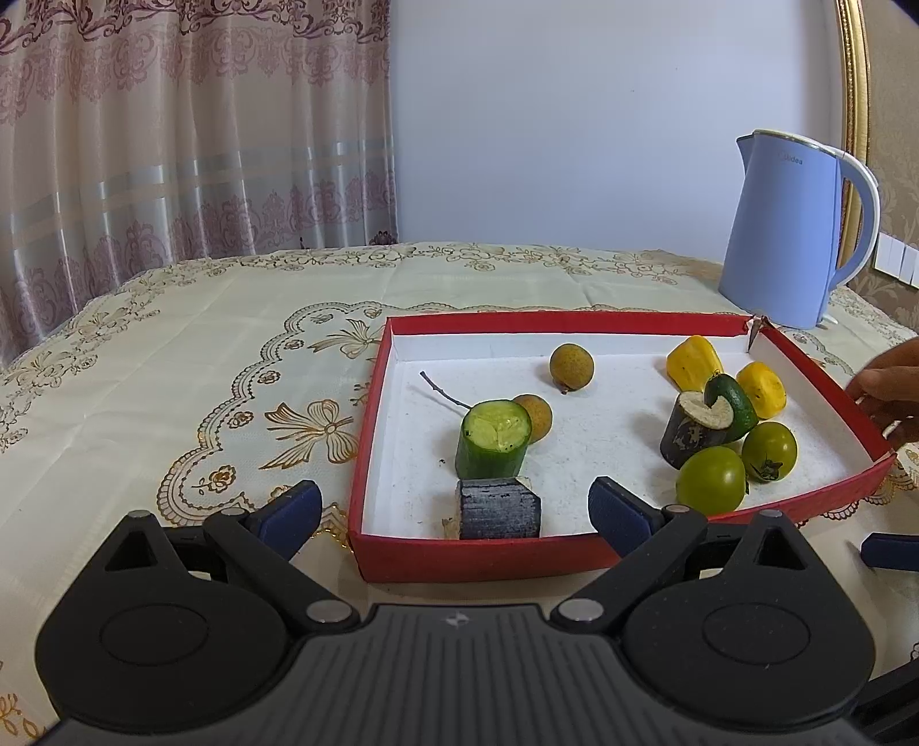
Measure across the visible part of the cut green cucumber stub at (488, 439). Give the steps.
Actual size ≈ 3.0 cm
Opposite edges: (459, 435), (526, 446)
Size in the image = √((526 - 459)² + (446 - 435)²) = 68 px
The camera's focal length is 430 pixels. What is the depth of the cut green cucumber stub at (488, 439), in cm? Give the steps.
Depth = focal length · actual size / size in the image = 430 · 3.0 / 68 = 19.0 cm
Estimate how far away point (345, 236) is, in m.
1.18
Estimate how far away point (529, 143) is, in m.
1.01
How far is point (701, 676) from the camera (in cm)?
3.8
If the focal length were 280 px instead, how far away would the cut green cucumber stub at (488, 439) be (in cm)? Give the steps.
Depth = focal length · actual size / size in the image = 280 · 3.0 / 68 = 12.4 cm
